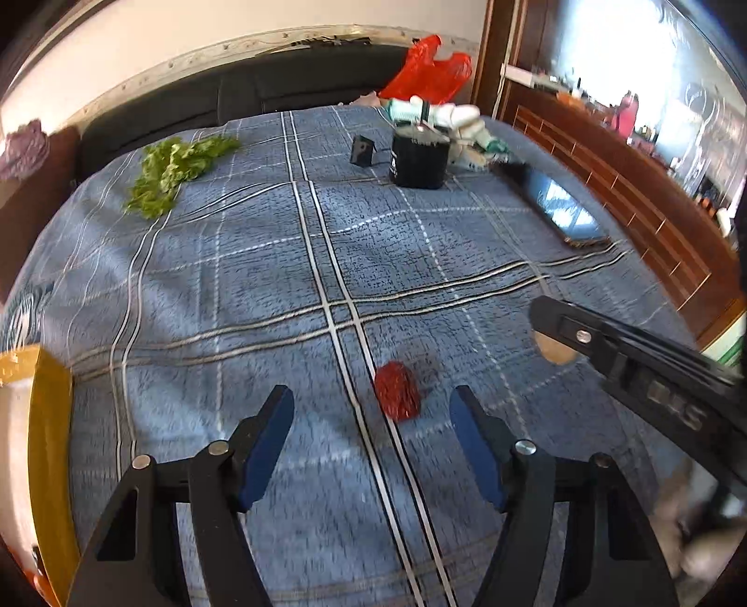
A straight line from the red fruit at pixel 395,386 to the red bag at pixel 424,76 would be 1051 millimeters long.
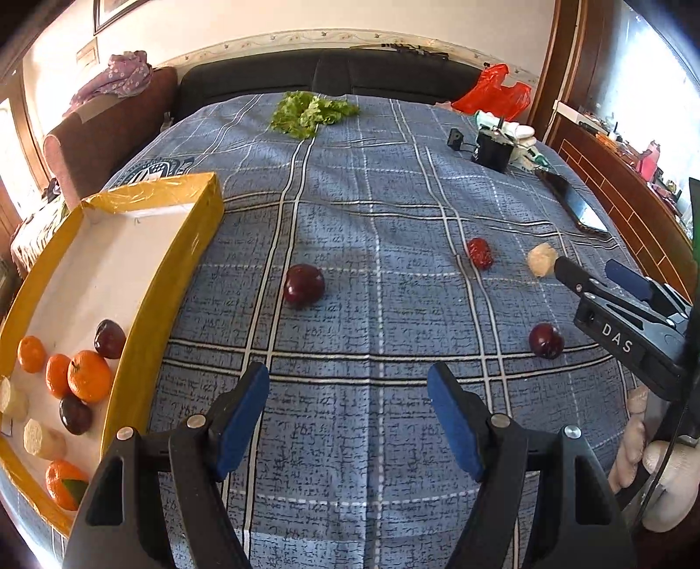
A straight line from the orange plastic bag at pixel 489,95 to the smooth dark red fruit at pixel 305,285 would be 1157 millimeters long.
